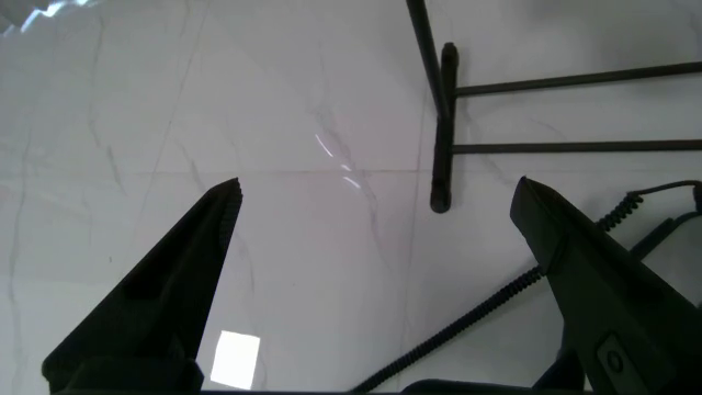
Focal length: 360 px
Operator: Which of the point at (x=566, y=154) and the point at (x=268, y=44) is at the front, depth-wise?
Robot: The point at (x=566, y=154).
Operator: Straight-line distance, the point at (x=76, y=104) to the point at (x=501, y=294)? In mm, please. No need to be exact.
Robot: 1555 mm.
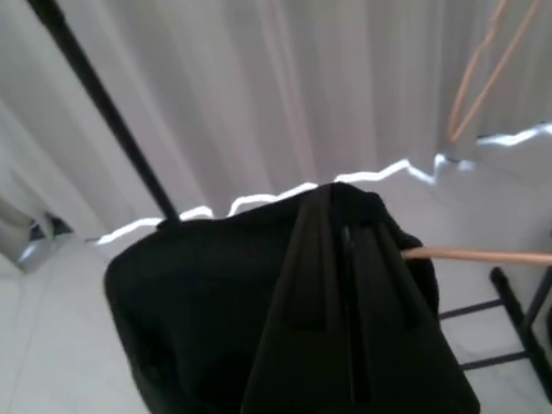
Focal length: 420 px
Operator: Which of the point at (x=373, y=172) and the point at (x=500, y=86) is at the front, depth-wise?
Robot: The point at (x=500, y=86).
Operator: Straight-line distance, the point at (x=370, y=162) to the point at (x=67, y=324)? In mm, please. No need to be exact.
Robot: 1237 mm.
